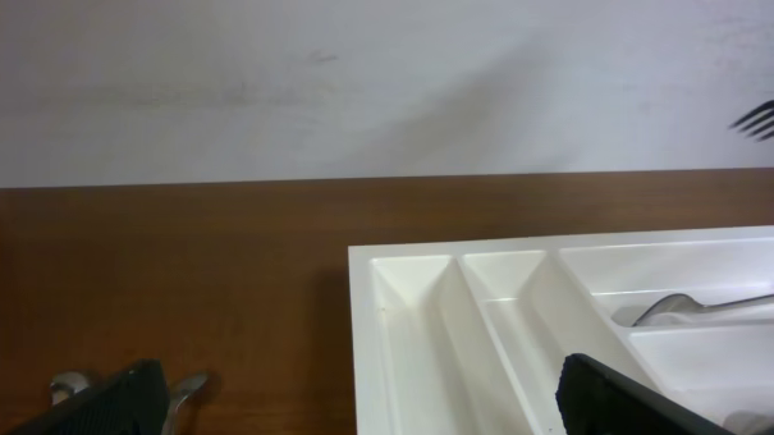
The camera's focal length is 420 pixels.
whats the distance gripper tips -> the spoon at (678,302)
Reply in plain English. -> Around 38.1 cm to the spoon at (678,302).
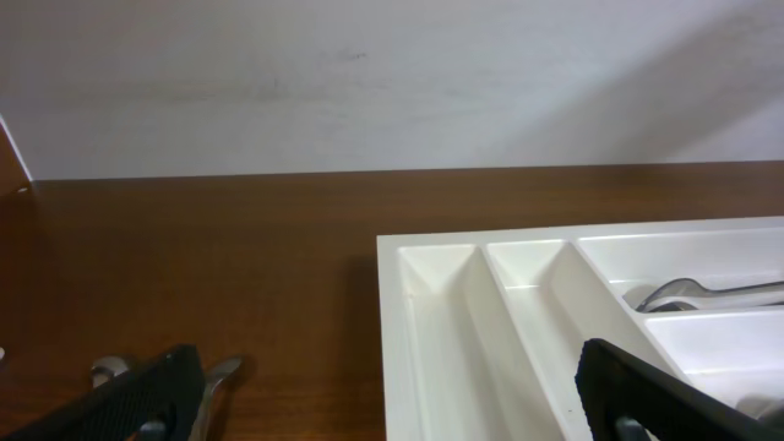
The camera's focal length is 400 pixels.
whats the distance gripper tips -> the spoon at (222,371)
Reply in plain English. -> Around 24.5 cm to the spoon at (222,371).
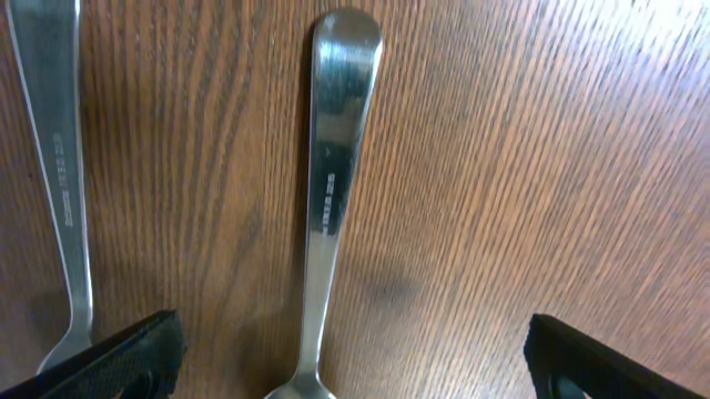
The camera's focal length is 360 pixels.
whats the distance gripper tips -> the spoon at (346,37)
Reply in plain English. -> Around 8.0 cm to the spoon at (346,37).
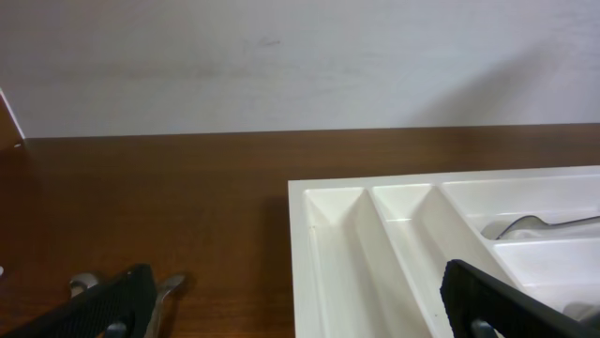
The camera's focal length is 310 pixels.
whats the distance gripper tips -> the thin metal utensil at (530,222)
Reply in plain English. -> Around 38.4 cm to the thin metal utensil at (530,222).
